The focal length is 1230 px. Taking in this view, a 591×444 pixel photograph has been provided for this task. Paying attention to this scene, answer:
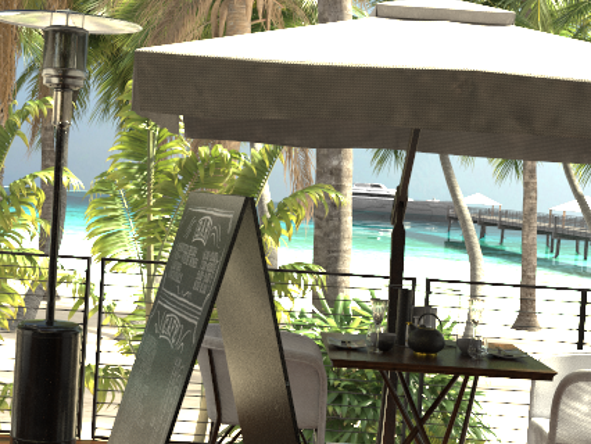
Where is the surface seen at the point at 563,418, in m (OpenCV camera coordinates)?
(1.14, 0.83, 5.23)

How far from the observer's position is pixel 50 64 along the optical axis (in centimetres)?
565

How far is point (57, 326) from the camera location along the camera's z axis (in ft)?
18.6

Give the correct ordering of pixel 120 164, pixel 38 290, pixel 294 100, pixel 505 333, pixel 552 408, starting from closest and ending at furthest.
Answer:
pixel 294 100
pixel 552 408
pixel 120 164
pixel 38 290
pixel 505 333

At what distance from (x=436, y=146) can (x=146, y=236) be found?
6.28 meters

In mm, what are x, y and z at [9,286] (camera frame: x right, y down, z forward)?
(-2626, 592, 11204)

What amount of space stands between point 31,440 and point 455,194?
992 inches

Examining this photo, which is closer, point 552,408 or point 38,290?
point 552,408

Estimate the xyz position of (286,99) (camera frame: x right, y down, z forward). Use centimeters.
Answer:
(-3, -43, 429)

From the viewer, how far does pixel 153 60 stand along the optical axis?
168 inches

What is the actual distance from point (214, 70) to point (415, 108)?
2.34 feet

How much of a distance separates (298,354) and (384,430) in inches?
51.6

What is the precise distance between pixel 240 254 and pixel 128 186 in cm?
897

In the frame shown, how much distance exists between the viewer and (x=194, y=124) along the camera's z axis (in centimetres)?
666

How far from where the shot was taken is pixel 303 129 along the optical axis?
6684mm

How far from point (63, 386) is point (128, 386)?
1.53 m

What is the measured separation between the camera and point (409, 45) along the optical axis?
15.4 ft

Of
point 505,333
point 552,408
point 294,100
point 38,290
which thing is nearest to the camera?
point 294,100

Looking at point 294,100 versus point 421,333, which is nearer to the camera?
point 294,100

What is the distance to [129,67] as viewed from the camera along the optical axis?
3245 centimetres

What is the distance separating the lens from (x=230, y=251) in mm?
3576

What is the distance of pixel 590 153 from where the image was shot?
6.72 m
